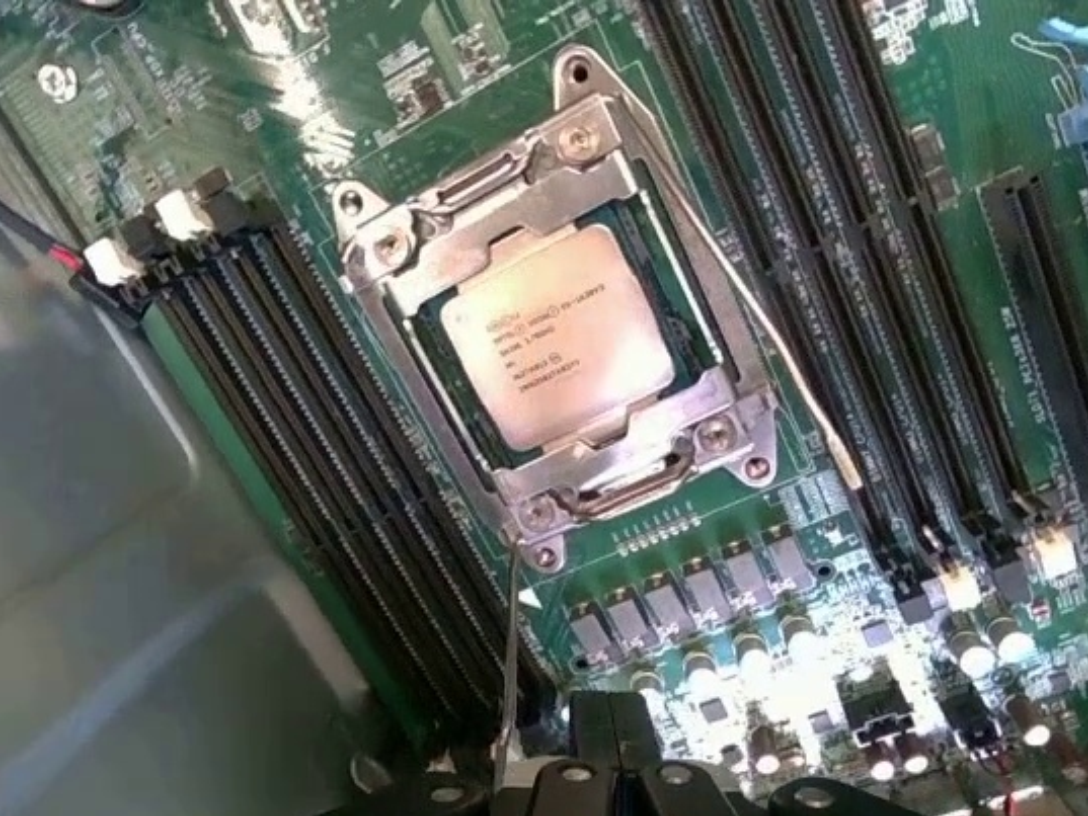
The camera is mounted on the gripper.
* **grip width for the cpu seen at x=558, y=337 (centimeters):** 4
* **est. distance the cpu seen at x=558, y=337 to the green motherboard seen at x=73, y=94 (centimeters):** 12
